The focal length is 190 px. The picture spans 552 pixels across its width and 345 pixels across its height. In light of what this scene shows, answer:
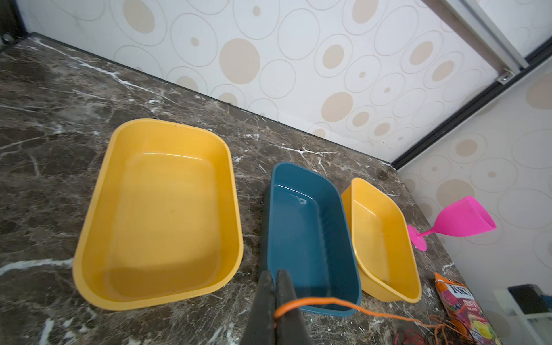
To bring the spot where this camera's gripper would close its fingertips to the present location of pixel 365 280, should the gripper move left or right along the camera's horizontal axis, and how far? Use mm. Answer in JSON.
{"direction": "right", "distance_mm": 162}

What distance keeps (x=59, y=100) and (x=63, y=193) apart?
176 mm

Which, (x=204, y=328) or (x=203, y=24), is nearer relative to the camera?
(x=204, y=328)

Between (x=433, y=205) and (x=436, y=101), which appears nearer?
(x=436, y=101)

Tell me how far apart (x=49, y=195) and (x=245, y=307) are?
0.946 feet

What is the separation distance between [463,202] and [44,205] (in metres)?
0.783

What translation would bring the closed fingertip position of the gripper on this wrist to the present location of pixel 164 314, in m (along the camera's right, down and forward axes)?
(-0.129, 0.107, 0.136)

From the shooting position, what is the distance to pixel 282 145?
53.6cm

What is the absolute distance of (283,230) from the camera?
37.1 centimetres

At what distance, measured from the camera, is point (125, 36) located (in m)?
0.429

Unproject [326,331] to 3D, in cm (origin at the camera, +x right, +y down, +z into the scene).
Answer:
(8.3, 23.3, 30.2)

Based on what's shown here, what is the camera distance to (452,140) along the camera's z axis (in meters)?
0.710

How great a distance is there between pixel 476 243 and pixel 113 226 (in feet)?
3.023

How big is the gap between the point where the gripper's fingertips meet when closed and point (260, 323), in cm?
3.0

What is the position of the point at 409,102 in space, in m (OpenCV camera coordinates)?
(0.457, -0.218, 0.650)

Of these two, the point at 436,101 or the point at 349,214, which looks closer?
the point at 349,214

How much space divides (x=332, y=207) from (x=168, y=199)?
0.313 metres

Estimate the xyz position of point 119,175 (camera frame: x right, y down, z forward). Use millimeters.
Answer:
(-219, 4, 274)

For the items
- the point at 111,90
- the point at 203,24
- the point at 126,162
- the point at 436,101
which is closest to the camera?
the point at 126,162

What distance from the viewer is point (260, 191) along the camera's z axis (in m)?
0.406

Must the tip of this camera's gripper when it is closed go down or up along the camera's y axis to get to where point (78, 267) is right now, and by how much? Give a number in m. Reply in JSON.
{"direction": "down", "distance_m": 0.029}

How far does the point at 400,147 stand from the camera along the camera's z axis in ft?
2.646

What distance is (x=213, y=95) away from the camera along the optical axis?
0.552 metres

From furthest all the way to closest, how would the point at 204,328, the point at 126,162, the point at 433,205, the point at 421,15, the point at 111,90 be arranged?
the point at 433,205 > the point at 421,15 > the point at 111,90 > the point at 126,162 > the point at 204,328

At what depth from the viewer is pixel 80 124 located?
1.033 ft

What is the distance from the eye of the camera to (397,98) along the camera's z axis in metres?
0.633

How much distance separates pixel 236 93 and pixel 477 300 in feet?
2.999
